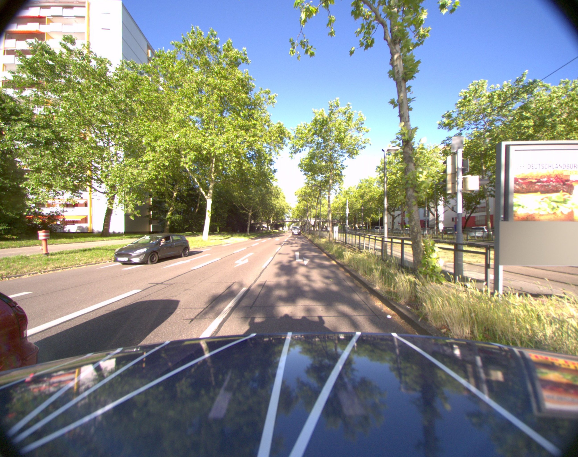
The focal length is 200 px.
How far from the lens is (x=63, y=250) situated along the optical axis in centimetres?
1255

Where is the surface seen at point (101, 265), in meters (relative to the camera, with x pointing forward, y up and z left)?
(10.17, -1.74, 9.47)

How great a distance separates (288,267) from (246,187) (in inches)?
783

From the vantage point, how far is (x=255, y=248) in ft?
60.6

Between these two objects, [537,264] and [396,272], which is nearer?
[537,264]

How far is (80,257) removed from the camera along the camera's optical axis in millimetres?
10578

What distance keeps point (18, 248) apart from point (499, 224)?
2215 cm

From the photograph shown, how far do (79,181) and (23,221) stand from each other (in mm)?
4647

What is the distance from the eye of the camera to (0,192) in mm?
13125

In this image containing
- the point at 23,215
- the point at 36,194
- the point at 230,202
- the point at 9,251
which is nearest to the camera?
the point at 9,251

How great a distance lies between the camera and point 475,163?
67.0 ft

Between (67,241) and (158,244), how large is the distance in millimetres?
12225

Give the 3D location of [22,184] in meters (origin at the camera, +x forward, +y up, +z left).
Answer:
(14.22, 3.23, 18.77)

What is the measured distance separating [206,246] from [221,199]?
30132 millimetres

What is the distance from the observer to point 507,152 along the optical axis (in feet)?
10.6

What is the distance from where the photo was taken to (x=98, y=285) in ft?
22.1

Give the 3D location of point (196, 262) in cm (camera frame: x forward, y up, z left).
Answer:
(1105, -173, 512)

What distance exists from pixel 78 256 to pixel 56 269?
8.20 feet

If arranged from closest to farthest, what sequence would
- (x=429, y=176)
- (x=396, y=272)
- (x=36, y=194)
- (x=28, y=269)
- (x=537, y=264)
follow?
1. (x=537, y=264)
2. (x=429, y=176)
3. (x=396, y=272)
4. (x=28, y=269)
5. (x=36, y=194)

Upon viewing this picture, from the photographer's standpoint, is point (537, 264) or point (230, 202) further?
point (230, 202)

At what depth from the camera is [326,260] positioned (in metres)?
10.5

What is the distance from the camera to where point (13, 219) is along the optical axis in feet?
46.7
